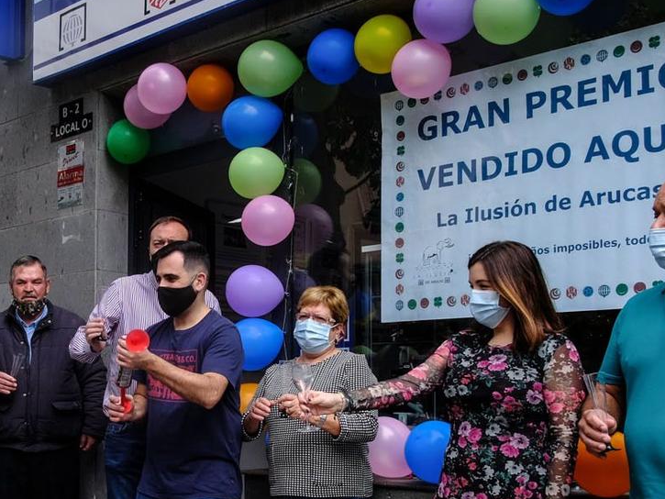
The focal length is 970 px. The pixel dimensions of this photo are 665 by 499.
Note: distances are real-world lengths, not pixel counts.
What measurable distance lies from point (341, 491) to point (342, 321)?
2.53 ft

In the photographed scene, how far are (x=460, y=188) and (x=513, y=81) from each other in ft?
1.64

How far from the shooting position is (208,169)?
5.79 metres

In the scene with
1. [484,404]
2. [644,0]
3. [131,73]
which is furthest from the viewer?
[131,73]

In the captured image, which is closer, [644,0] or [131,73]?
[644,0]

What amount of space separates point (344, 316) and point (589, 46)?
1485mm

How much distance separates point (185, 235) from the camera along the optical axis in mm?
4392

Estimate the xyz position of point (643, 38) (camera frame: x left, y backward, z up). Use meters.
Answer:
(-1.18, -4.20, 0.81)

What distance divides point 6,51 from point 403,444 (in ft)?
12.8

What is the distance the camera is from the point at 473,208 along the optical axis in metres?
4.51

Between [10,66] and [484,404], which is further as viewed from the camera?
[10,66]

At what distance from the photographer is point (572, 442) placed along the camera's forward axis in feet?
11.1

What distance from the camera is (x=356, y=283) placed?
4.84 meters

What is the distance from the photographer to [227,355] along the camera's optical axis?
4.01m

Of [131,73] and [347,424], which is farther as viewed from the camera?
[131,73]

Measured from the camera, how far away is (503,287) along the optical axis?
359 centimetres

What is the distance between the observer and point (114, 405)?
13.9 feet

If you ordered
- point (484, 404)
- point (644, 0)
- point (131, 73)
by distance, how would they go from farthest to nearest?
point (131, 73) → point (644, 0) → point (484, 404)

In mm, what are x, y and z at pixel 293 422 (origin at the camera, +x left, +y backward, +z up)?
(174, -4144, -742)

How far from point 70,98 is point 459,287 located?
114 inches

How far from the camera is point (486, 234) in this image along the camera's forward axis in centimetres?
444

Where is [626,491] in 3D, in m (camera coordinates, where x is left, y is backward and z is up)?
(-0.99, -3.53, -0.85)

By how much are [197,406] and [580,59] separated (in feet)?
6.98
